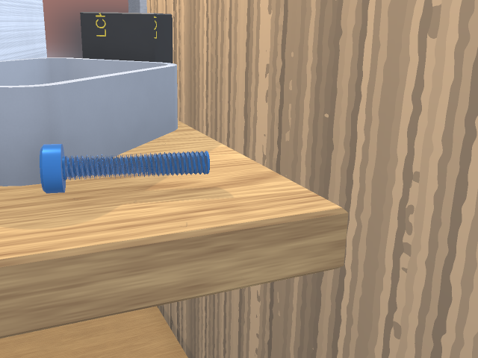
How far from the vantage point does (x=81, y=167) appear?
242 mm

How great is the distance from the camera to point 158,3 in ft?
3.396

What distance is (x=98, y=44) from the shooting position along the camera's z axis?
42.4cm

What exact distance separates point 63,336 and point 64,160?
1.038 meters

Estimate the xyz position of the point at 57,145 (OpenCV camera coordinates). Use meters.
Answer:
(-0.083, -0.016, 0.239)

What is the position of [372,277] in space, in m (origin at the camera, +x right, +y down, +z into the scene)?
(0.130, 0.096, 0.510)

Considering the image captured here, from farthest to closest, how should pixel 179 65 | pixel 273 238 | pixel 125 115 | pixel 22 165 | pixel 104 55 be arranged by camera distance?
pixel 179 65, pixel 104 55, pixel 125 115, pixel 22 165, pixel 273 238

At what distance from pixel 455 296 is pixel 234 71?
45.2 centimetres

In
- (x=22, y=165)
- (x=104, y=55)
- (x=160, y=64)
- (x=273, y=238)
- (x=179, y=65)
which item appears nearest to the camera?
(x=273, y=238)

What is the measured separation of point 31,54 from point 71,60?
30.3 cm

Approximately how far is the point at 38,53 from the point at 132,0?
2069mm

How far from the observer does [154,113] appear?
0.354 metres

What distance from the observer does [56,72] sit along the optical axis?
42.4 cm

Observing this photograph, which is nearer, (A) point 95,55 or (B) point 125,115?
(B) point 125,115

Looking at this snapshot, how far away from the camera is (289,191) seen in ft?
0.837

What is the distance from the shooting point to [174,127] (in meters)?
0.388

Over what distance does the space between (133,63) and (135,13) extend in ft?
0.124

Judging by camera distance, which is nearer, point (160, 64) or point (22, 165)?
point (22, 165)

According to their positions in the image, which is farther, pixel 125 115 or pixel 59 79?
pixel 59 79

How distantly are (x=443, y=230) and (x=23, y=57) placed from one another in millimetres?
526

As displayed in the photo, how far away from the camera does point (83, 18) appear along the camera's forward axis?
42.4 cm

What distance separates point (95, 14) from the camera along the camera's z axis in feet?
1.372

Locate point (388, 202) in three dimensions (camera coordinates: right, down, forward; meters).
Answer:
(0.137, 0.021, 0.477)
